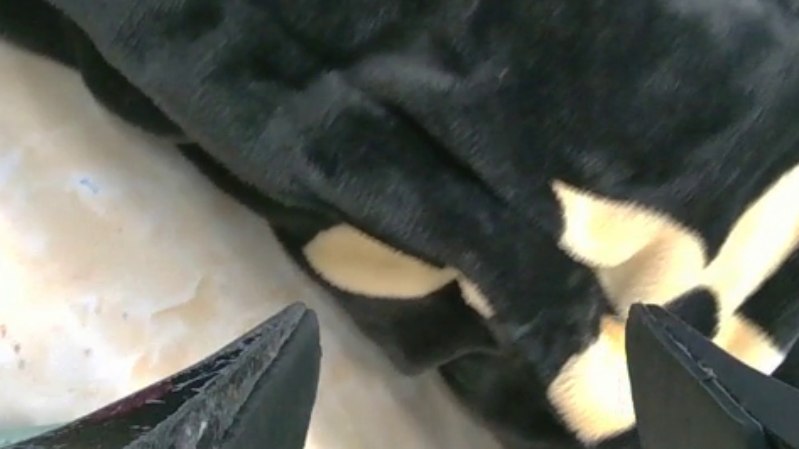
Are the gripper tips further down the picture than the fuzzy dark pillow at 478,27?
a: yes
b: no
a
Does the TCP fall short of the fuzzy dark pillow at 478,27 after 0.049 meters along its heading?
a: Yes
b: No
a
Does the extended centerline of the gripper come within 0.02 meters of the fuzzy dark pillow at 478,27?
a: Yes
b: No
a
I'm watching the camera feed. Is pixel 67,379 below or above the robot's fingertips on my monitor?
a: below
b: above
a
